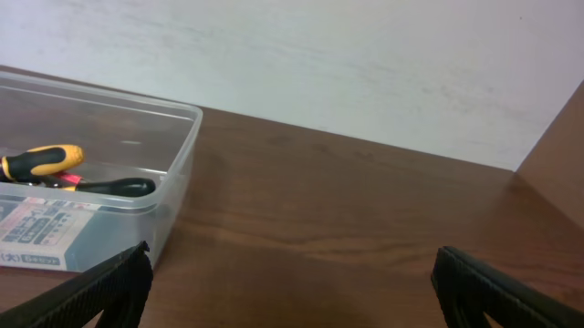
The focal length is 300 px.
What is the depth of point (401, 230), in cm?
40.2
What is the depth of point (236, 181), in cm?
42.0
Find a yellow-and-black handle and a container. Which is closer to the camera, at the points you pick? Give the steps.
Yellow-and-black handle: pixel (47, 159), depth ≈ 30.4 cm
Container: pixel (66, 228), depth ≈ 26.2 cm
Depths: 26.2 < 30.4
Closer to the camera: container
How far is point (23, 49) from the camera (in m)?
0.552
